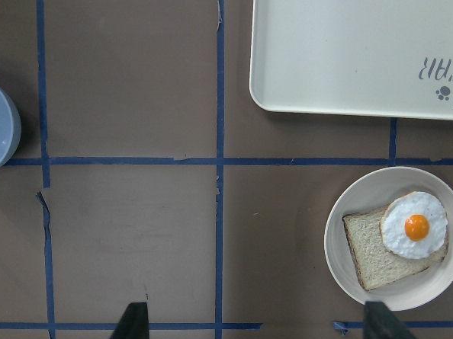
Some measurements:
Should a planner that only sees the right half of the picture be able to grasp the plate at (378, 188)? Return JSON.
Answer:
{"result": "yes"}
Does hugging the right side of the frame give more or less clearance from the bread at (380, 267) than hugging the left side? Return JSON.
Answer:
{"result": "less"}
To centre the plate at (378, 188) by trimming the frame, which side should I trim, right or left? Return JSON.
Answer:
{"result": "left"}
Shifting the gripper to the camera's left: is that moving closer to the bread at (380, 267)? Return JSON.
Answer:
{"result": "no"}
